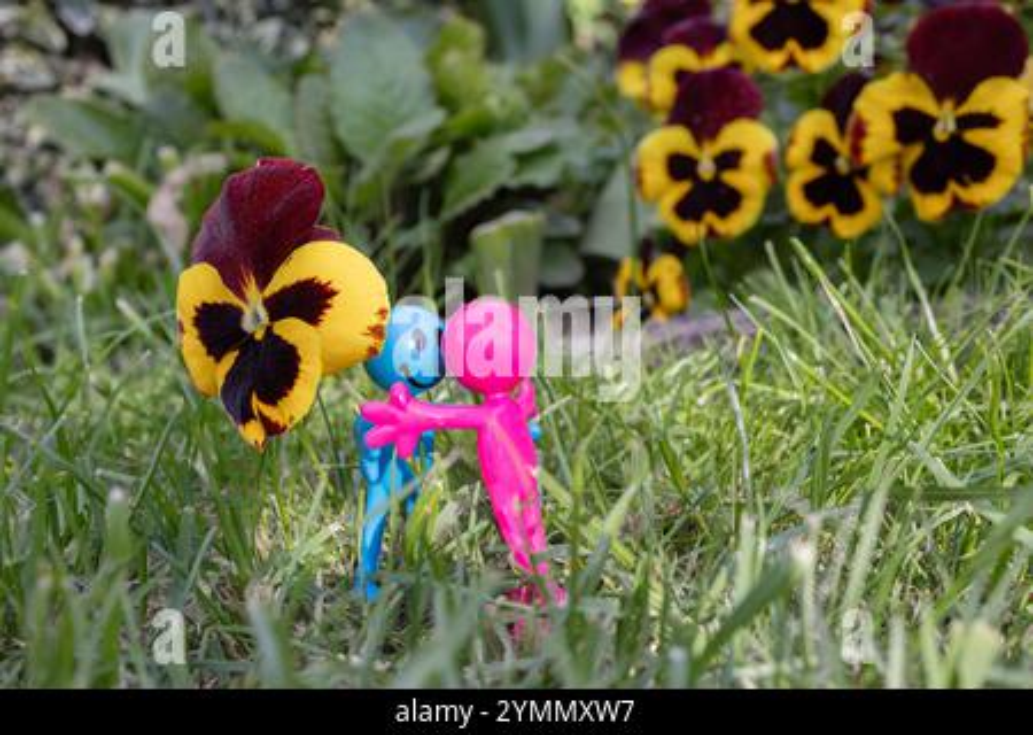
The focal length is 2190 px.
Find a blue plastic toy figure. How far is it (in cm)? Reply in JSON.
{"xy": [384, 462], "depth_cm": 55.9}
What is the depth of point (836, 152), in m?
0.821
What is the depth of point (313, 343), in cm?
53.4
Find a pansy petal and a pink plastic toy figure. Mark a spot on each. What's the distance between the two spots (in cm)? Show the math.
Pansy petal: pixel (260, 221), depth ≈ 53.8 cm
Pink plastic toy figure: pixel (494, 421), depth ≈ 54.2 cm
Difference across the image ≈ 7.6 cm
Depth difference = 54.2 − 53.8 = 0.4 cm
Total distance = √(difference across the image² + depth difference²) = √(7.6² + 0.4²) = 7.6 cm
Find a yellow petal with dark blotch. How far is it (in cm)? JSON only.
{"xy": [334, 302], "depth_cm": 53.3}
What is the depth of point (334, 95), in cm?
104.2
